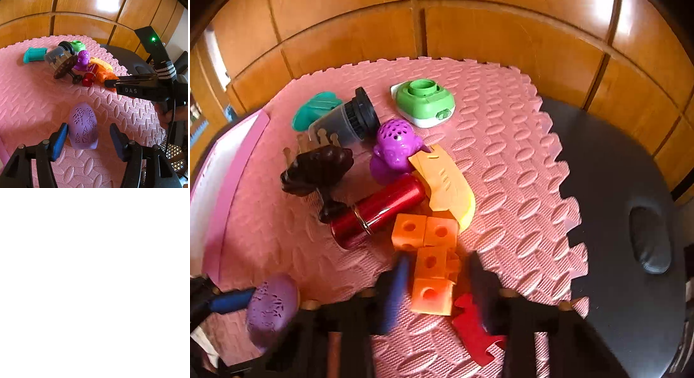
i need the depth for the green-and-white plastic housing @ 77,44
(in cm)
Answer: About 23.6 cm
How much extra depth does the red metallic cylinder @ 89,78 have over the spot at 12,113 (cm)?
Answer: About 7.3 cm
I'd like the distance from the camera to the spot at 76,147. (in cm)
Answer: About 9.7 cm
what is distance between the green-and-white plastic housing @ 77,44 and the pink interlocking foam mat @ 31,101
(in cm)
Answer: About 20.2 cm
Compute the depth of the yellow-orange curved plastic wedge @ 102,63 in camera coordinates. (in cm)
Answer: About 22.1 cm
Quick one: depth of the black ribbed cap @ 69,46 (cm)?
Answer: About 18.9 cm
